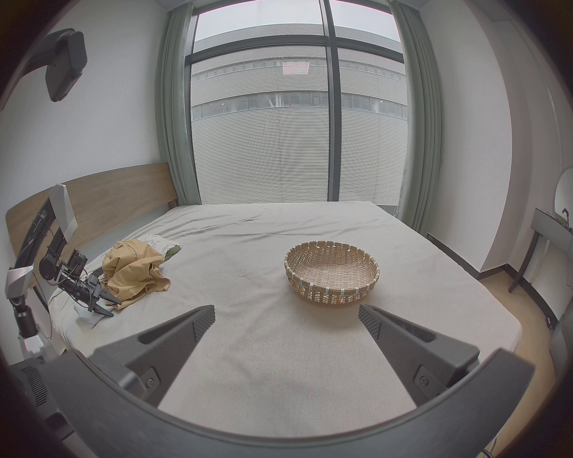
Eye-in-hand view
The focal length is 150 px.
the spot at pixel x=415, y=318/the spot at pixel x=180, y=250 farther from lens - The spot at pixel x=180, y=250.
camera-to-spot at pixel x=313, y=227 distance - 33.0 inches.
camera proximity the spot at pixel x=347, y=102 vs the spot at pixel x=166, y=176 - The spot at pixel x=347, y=102.
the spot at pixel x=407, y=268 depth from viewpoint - 18.5 inches.
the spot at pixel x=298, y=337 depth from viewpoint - 11.9 inches.
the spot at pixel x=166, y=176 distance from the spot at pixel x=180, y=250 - 42.6 inches.
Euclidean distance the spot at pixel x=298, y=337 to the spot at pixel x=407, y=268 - 18.3 inches.
